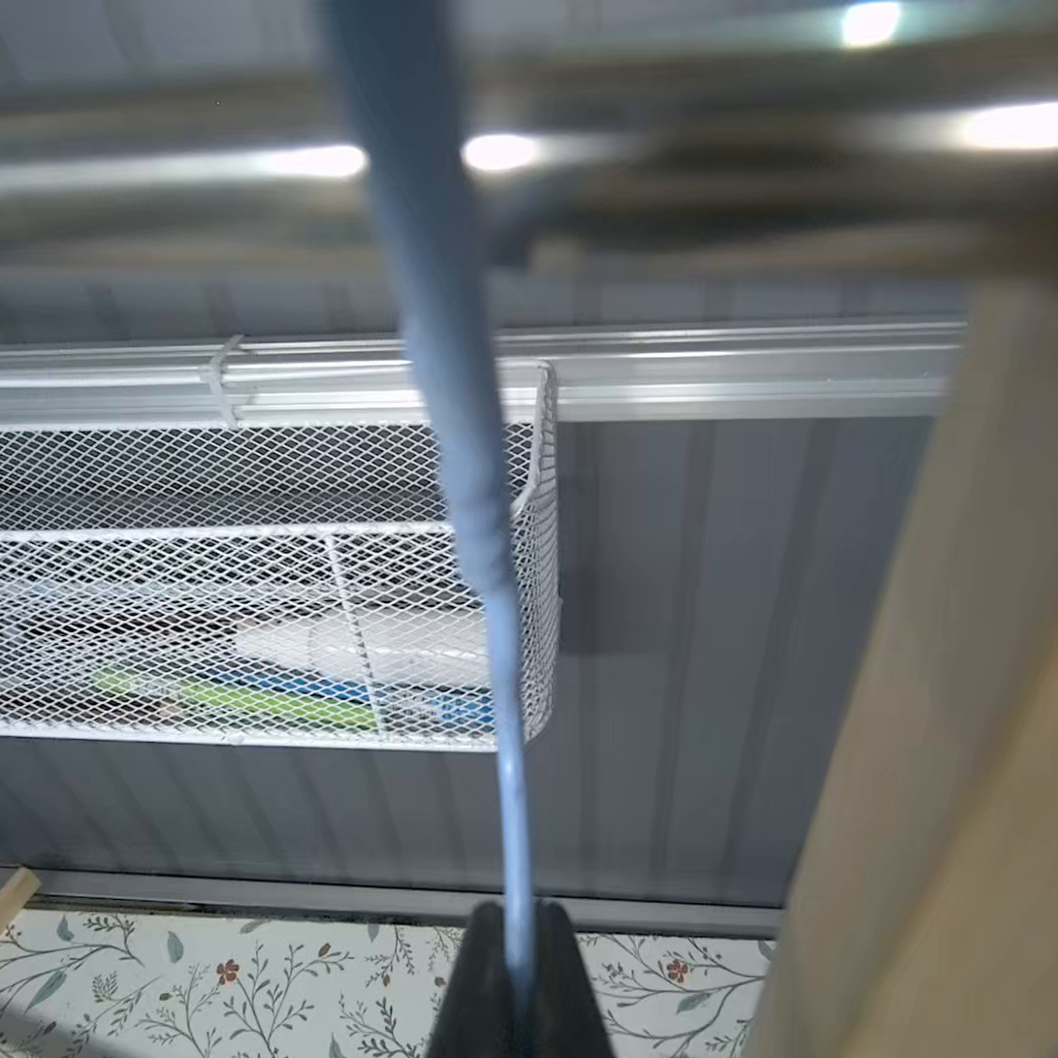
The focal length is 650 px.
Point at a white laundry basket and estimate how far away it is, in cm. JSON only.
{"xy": [268, 612], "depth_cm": 28.5}
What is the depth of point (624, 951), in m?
0.53
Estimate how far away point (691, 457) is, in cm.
32.6
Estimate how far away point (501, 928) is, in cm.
8.7
